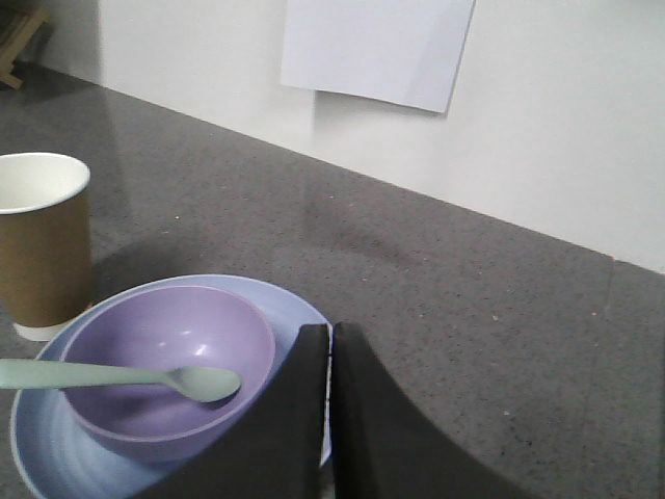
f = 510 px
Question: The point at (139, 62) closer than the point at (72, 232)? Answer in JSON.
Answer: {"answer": false}

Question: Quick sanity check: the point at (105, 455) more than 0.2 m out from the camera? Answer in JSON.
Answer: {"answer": true}

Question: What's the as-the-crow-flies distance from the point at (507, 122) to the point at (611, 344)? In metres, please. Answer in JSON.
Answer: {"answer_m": 0.267}

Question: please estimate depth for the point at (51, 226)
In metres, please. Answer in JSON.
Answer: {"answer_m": 0.361}

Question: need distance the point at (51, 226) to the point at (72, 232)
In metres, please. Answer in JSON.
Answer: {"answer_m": 0.021}

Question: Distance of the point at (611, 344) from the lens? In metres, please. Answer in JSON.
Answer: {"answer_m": 0.485}

